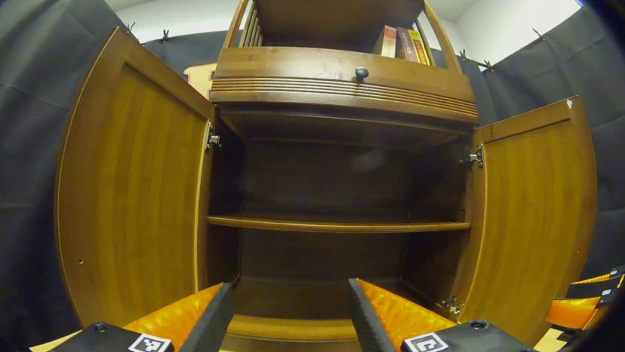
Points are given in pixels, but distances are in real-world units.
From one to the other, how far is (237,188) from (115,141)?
1.657ft

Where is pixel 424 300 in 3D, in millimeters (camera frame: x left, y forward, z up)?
(-335, 558, -401)

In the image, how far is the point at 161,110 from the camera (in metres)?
0.26

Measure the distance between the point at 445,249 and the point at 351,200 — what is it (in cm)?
36.6

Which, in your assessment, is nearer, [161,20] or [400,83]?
[400,83]

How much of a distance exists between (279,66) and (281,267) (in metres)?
0.70

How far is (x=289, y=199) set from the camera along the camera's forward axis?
0.78m

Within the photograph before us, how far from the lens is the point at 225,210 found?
54.0 cm

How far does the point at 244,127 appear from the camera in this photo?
0.57 meters

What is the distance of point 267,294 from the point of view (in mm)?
655

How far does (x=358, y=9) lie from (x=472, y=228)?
84.4cm

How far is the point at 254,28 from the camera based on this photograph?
0.68 metres

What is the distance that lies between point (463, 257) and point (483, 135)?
30.1cm

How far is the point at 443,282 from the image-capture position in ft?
1.62

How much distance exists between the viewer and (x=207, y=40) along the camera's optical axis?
3.259 feet

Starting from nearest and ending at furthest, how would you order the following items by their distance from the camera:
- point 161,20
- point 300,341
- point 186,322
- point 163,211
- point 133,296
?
point 186,322
point 133,296
point 163,211
point 300,341
point 161,20

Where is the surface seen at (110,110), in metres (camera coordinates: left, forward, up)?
(0.194, 0.166, 0.074)

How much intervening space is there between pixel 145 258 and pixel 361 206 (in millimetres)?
679

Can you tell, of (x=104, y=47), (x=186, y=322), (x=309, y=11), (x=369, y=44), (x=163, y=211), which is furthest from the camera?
(x=369, y=44)

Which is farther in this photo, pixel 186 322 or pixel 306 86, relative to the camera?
pixel 306 86

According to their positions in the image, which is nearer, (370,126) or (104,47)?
(104,47)

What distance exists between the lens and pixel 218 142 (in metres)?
0.43

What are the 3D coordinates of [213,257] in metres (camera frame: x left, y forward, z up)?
(0.203, 0.450, -0.195)
